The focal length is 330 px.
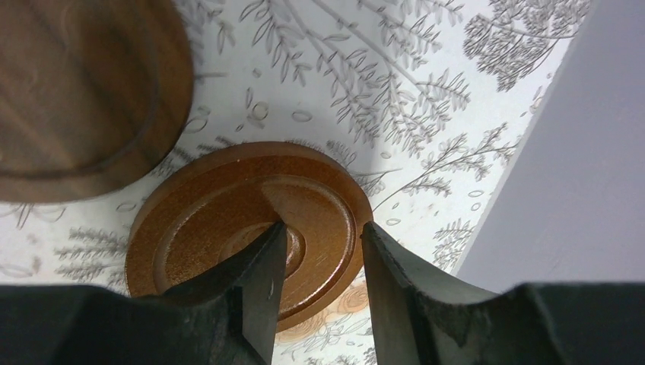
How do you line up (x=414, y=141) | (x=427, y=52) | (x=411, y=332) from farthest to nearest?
(x=414, y=141)
(x=427, y=52)
(x=411, y=332)

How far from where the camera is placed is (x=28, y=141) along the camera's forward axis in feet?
0.327

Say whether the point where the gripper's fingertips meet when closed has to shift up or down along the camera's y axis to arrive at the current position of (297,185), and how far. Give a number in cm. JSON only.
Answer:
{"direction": "up", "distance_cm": 1.8}

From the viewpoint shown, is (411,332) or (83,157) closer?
(411,332)

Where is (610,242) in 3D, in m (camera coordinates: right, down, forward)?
(0.183, 0.036, 0.208)

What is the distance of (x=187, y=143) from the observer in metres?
0.119

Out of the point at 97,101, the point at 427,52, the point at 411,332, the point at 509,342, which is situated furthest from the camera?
the point at 427,52

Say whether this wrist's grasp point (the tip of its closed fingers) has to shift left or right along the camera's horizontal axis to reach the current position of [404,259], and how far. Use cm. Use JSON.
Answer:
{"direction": "right", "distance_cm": 2.3}

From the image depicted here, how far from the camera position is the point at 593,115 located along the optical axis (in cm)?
19.4

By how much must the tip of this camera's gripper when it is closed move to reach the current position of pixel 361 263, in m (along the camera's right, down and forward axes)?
(0.020, 0.022, 0.022)

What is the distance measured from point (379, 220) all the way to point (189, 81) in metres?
0.116

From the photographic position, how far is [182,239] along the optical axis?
0.127m

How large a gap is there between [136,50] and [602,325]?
0.115 metres

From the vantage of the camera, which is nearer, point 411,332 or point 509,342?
point 509,342

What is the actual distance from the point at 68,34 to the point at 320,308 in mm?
156

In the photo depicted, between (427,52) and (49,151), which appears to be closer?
(49,151)

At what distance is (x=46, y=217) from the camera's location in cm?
11.6

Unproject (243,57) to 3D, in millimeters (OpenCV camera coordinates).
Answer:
(-27, -43, 110)

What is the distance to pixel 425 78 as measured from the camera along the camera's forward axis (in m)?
0.140

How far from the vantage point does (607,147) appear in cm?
21.6

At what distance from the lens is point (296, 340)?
21.2 centimetres

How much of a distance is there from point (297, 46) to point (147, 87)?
0.051 m

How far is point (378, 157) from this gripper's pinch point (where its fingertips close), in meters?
0.041

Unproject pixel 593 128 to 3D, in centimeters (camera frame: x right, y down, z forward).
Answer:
(16.6, -3.6, 20.1)

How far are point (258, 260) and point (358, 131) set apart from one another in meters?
0.074

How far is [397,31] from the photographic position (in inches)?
4.89

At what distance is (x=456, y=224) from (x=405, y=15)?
132 millimetres
